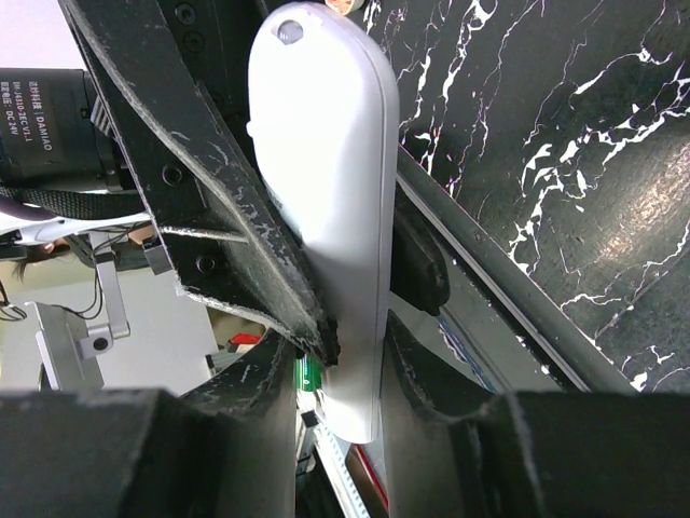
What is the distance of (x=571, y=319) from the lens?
279 mm

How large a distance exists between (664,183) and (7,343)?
289.2cm

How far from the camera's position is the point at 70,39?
54.9cm

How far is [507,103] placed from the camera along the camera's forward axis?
0.293 metres

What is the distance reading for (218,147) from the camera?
10.0 centimetres

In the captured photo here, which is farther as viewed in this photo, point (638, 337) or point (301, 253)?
point (638, 337)

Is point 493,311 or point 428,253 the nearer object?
point 428,253

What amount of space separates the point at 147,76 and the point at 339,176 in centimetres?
6.3

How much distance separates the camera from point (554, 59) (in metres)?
0.257

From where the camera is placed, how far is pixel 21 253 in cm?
39.8

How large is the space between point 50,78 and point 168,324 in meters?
2.445

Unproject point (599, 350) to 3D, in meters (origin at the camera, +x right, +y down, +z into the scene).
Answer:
(0.159, 0.055, 0.265)

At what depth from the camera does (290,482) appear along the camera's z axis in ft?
0.300

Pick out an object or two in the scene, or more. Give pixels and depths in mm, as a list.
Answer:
- remote control [329, 194]: 83 mm

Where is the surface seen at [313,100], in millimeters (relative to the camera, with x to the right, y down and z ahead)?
(-6, -29, 76)

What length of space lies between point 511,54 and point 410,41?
11.8cm

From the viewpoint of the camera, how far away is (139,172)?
0.127 m
